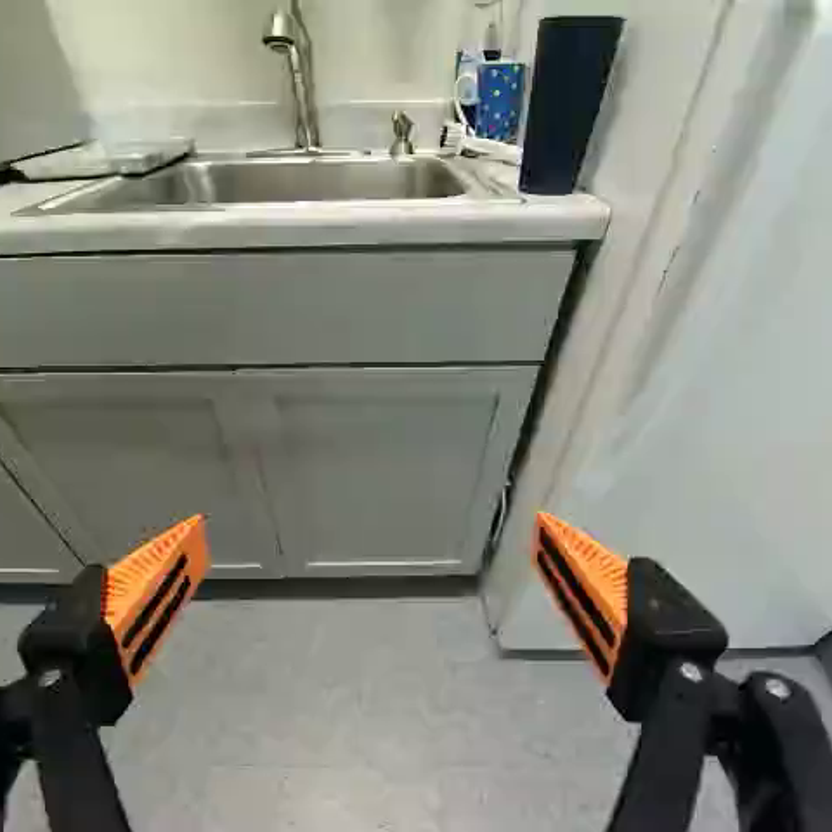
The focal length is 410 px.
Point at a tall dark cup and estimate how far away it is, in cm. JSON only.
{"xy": [576, 51], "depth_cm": 42.9}
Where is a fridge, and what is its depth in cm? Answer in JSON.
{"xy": [744, 468], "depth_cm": 52.0}
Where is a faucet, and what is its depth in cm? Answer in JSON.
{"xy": [286, 35], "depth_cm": 57.9}
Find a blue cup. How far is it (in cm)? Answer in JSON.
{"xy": [498, 77], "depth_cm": 71.1}
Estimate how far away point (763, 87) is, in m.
0.294
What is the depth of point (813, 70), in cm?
26.7
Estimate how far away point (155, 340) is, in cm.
57.4
